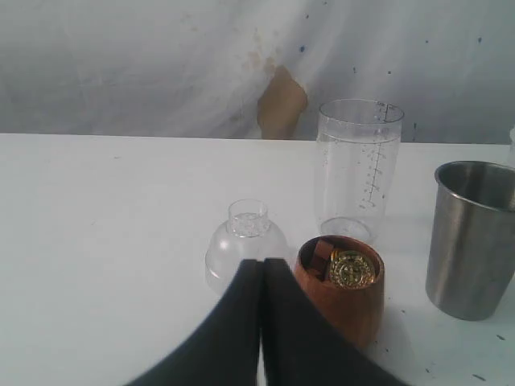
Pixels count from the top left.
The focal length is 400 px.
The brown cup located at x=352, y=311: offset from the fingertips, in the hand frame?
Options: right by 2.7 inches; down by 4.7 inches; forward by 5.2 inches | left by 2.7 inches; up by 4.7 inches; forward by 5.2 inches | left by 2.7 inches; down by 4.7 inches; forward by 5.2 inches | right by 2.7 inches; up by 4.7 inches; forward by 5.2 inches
right by 2.7 inches; down by 4.7 inches; forward by 5.2 inches
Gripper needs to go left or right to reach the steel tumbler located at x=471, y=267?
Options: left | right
right
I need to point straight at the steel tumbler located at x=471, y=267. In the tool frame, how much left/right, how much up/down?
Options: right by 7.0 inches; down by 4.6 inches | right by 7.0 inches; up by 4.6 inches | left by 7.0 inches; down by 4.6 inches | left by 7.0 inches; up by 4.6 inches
right by 7.0 inches; down by 4.6 inches
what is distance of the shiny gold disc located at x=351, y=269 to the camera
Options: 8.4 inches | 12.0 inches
12.0 inches
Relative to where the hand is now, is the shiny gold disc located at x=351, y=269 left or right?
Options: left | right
right
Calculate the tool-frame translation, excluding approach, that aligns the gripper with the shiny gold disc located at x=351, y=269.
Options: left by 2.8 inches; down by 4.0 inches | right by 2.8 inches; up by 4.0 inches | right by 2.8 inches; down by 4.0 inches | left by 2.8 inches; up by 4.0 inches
right by 2.8 inches; down by 4.0 inches
